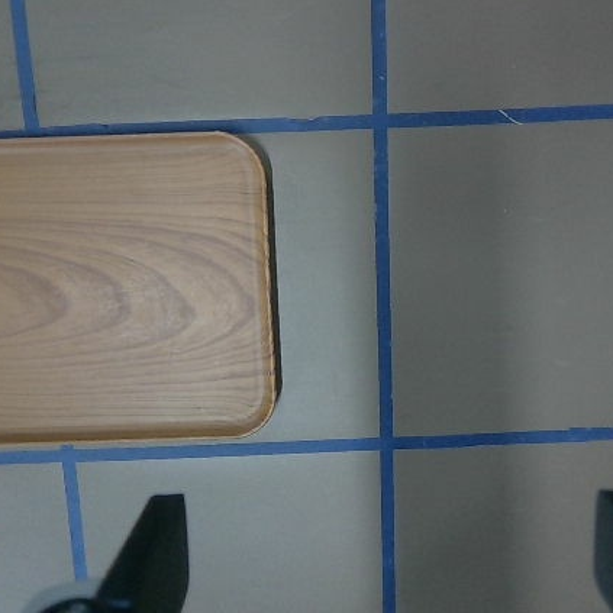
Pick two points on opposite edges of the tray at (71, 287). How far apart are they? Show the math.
Real size ≈ 22.4 cm
Edge pixels: (65, 138), (73, 440)
Size in the image = sqrt((73 - 65)^2 + (440 - 138)^2) = 302 px
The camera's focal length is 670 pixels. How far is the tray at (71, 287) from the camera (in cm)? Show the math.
Depth = focal length * real size / size in the image = 670 * 22.4 / 302 = 49.7 cm
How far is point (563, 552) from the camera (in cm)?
53.1
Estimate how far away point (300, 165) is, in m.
0.47
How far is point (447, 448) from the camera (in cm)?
51.4
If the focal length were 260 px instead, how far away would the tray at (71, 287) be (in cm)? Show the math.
Depth = focal length * real size / size in the image = 260 * 22.4 / 302 = 19.3 cm
